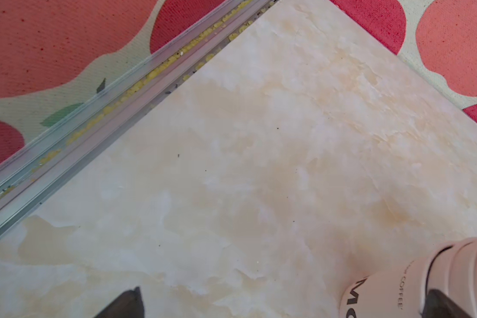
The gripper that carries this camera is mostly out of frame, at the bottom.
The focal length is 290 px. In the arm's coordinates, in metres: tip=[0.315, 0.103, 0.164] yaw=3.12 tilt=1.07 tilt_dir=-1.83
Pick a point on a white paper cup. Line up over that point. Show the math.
White paper cup: pixel (381, 303)
Going straight down, the gripper lands at: (201, 315)
Gap right in the picture: about 0.111 m
Gap up in the picture: about 0.006 m
Picture right, in the arm's axes = (cos(yaw), sin(yaw)) = (cos(3.12), sin(3.12)) = (-1.000, 0.022)
Picture up, in the arm's axes = (-sin(yaw), cos(yaw)) = (-0.022, -1.000)
Move = gap right * picture right + gap up * picture up = 0.111 * (-1.000, 0.022) + 0.006 * (-0.022, -1.000) = (-0.111, -0.004) m
Goal = tip + move = (0.315, 0.103) + (-0.111, -0.004) = (0.204, 0.099) m
Length of the move = sqrt((-0.111)^2 + (-0.004)^2) = 0.111 m
Lined up before moving (within 0.02 m)? 0.111 >= 0.02, so no
